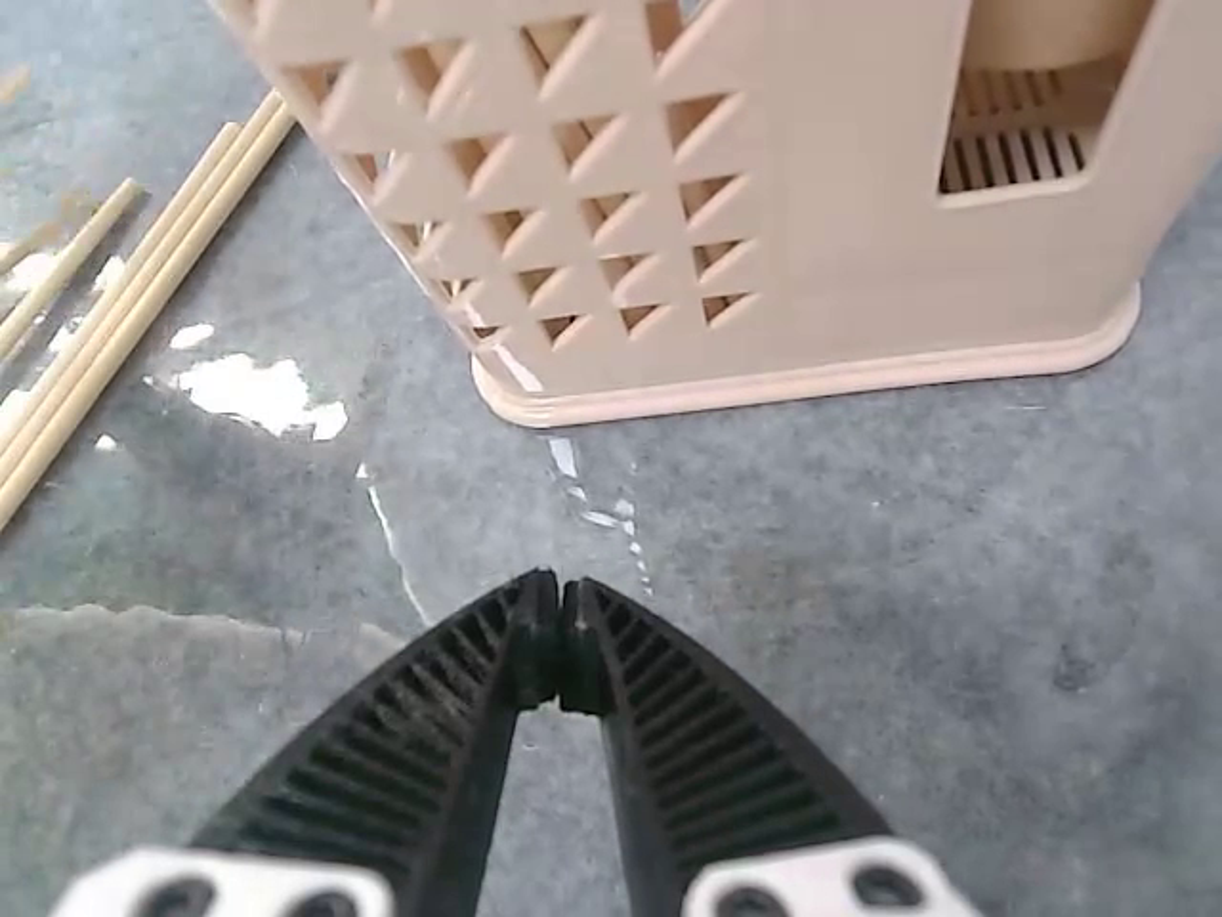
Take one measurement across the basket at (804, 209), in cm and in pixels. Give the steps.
True size ≈ 13.0 cm
Opposite edges: (369, 213), (1177, 213)
Apparent size = 1177 − 369 = 808 px
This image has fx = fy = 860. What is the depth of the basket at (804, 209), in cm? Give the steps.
Distance from the camera = focal length × true size / apparent size = 860 × 13.0 / 808 = 13.8 cm
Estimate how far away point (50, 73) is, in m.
0.298
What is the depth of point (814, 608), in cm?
17.0
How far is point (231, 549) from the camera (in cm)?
20.2
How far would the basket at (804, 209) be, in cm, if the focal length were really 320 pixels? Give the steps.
Distance from the camera = focal length × true size / apparent size = 320 × 13.0 / 808 = 5.1 cm
